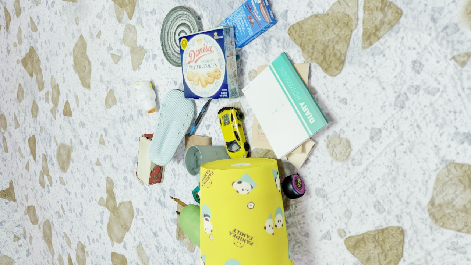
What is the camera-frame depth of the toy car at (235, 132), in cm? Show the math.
Edge pixels: (229, 106), (239, 157)
Real span parallel to the image plane ≈ 14.1 cm
Apparent span = sqrt((239 - 229)^2 + (157 - 106)^2) = 52 px
Focal length ≈ 340 px
Depth = focal length * real span / apparent span = 340 * 14.1 / 52 = 92.2 cm
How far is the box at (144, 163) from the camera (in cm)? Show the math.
Edge pixels: (152, 133), (147, 185)
Real span parallel to the image plane ≈ 17.8 cm
Apparent span = sqrt((152 - 147)^2 + (185 - 133)^2) = 52 px
Depth = focal length * real span / apparent span = 340 * 17.8 / 52 = 116.4 cm
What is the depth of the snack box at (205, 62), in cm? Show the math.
Edge pixels: (217, 27), (217, 99)
Real span parallel to the image plane ≈ 19.5 cm
Apparent span = 99 - 27 = 72 px
Depth = focal length * real span / apparent span = 340 * 19.5 / 72 = 92.1 cm
